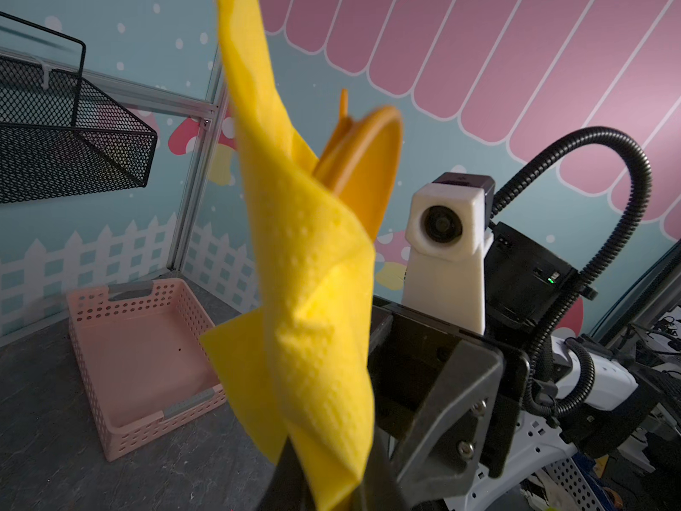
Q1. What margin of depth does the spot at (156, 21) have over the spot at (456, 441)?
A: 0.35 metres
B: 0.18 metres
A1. A

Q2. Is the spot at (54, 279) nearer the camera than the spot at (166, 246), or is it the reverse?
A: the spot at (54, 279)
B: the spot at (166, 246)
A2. A

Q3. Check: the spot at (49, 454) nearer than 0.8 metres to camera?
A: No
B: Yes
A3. B

